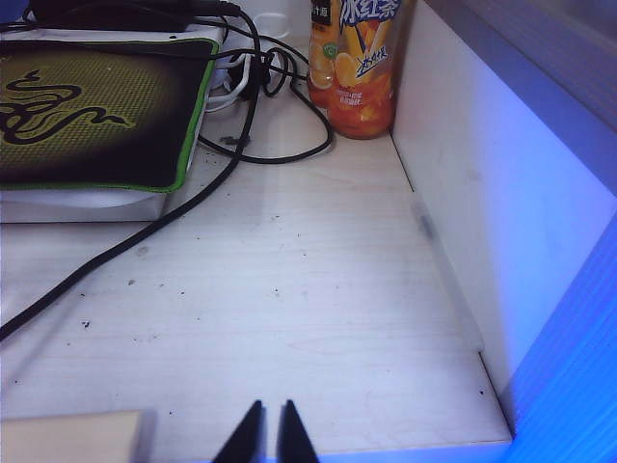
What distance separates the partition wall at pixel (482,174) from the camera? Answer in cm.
About 25.7cm from the camera.
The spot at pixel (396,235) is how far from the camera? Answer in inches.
The spot at pixel (396,235) sits about 13.2in away.
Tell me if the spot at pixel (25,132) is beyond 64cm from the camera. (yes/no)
no
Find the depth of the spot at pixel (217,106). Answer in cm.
Somewhere near 45.1cm.
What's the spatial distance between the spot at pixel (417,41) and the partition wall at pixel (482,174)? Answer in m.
I get 0.167m.
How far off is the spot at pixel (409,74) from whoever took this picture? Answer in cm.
Roughly 39.1cm from the viewpoint.
